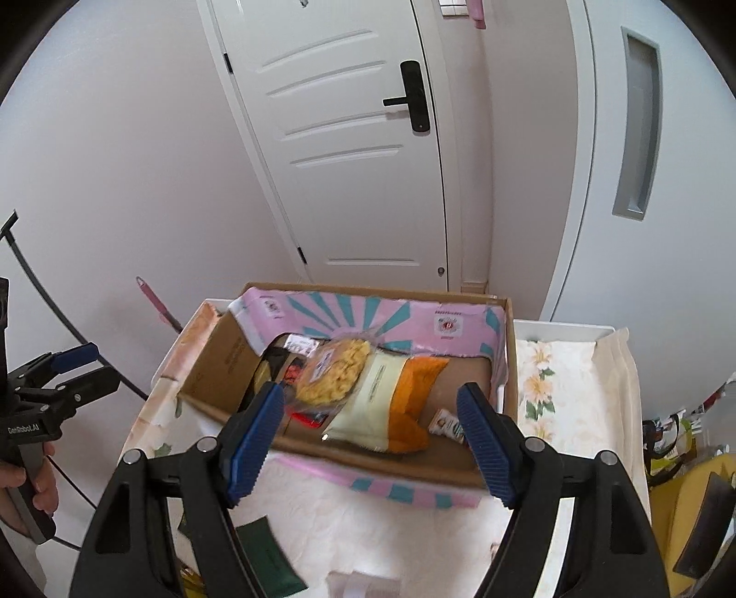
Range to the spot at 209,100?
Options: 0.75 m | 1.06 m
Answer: 0.75 m
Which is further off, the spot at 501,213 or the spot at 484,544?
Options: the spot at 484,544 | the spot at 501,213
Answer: the spot at 501,213
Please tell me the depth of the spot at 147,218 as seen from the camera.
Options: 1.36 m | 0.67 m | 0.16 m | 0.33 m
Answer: 0.67 m
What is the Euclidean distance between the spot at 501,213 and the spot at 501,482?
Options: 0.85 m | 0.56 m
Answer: 0.85 m
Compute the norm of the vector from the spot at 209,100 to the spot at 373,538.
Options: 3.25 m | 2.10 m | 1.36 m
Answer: 1.36 m
